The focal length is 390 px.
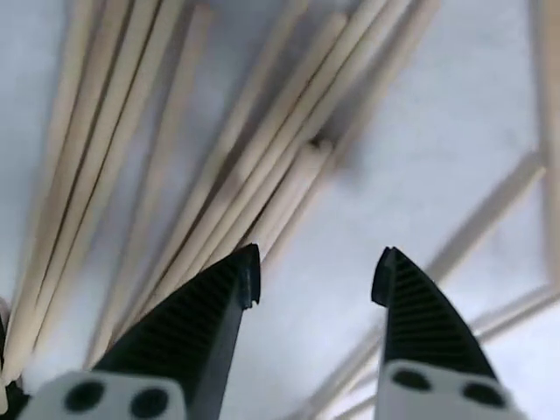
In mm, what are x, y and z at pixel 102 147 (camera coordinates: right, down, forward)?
(-60, -20, 129)

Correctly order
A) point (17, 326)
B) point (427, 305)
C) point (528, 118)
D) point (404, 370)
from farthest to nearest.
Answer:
point (17, 326), point (528, 118), point (427, 305), point (404, 370)

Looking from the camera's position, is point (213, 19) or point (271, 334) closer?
point (213, 19)

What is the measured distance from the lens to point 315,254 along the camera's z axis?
15.3cm

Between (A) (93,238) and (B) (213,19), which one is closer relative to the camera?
(B) (213,19)

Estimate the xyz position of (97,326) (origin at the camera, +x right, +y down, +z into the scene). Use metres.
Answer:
(-0.083, 0.051, 0.174)

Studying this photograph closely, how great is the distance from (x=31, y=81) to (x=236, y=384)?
15.3 cm

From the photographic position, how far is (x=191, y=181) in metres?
0.138

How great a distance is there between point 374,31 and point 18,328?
181 millimetres

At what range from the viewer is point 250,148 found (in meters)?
0.132

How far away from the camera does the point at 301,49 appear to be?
118mm

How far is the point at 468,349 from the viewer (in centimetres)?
8.6

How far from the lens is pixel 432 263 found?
15.6 centimetres

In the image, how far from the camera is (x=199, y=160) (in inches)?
5.30

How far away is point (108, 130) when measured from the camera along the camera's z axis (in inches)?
5.00

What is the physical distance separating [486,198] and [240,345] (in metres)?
0.119

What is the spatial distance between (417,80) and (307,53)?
0.035 metres

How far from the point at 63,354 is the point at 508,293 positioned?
19.7 centimetres

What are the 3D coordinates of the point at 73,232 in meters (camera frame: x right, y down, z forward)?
(-0.080, 0.008, 0.147)

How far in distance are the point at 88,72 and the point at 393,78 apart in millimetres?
93

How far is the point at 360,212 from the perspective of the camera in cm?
14.4

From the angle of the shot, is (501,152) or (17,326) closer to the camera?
(501,152)

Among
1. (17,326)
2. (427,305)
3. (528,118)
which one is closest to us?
(427,305)
